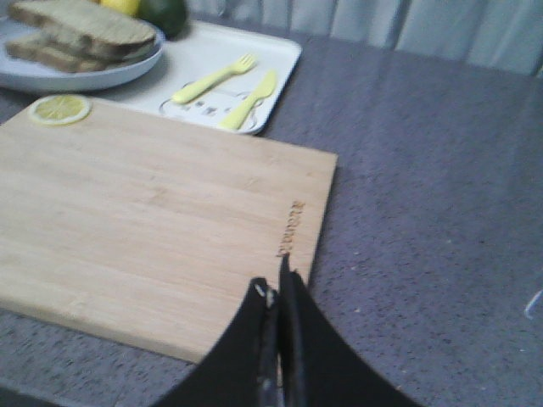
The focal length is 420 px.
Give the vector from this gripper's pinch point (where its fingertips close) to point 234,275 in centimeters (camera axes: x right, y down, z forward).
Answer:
(-2.8, 2.8, 18.9)

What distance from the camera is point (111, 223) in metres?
0.33

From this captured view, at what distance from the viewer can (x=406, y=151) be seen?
0.49m

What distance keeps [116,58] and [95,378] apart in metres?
0.37

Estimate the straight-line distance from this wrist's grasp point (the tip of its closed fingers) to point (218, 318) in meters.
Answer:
0.17

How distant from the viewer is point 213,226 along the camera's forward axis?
0.34 m

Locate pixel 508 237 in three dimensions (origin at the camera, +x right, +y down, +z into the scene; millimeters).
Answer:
(222, 41, 391)

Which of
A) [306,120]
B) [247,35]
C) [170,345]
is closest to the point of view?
[170,345]

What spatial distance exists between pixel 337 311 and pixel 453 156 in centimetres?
27.5

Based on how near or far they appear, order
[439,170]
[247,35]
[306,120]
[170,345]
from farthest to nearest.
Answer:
[247,35] > [306,120] > [439,170] > [170,345]

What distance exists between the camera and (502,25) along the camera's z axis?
65.1cm

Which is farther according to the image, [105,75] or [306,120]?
[306,120]

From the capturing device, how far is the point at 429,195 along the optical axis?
42.8 centimetres

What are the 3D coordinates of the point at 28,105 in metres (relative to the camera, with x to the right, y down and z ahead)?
(-0.272, -0.100, 0.478)

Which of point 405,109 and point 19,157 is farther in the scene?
point 405,109

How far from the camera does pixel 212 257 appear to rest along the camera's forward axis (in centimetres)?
31.7

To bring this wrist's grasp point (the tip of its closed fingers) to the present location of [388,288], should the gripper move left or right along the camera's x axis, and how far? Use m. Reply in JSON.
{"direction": "right", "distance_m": 0.091}

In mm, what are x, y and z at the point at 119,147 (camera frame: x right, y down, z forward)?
(-146, -45, 409)

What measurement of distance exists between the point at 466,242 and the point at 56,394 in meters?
0.34

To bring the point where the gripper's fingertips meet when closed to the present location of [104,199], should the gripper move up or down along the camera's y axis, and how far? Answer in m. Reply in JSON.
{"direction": "up", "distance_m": 0.027}

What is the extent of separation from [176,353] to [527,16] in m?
0.69

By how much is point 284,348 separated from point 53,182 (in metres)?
0.33

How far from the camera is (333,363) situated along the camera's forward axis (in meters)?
0.07

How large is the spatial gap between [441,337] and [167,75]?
17.65 inches

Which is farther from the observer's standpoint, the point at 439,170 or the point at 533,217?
the point at 439,170

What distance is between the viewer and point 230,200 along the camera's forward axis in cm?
36.6

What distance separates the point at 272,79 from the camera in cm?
57.3
